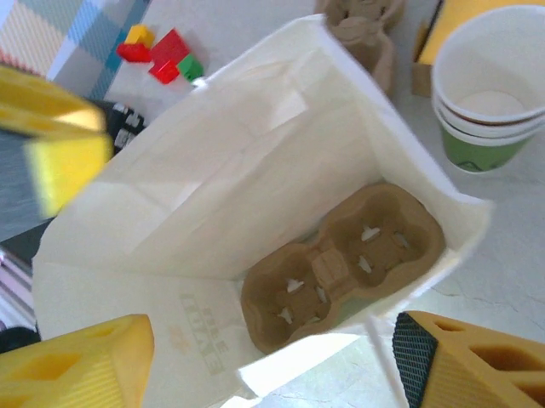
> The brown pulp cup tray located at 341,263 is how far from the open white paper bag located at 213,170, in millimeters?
roughly 177 mm
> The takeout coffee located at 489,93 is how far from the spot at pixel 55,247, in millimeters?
roughly 356 mm
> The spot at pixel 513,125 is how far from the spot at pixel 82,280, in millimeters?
roughly 301 mm
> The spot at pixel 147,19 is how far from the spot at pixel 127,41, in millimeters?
roughly 83 mm
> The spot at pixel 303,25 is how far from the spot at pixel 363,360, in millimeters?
roughly 319 mm
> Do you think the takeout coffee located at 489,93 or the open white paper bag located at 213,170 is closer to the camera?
the open white paper bag
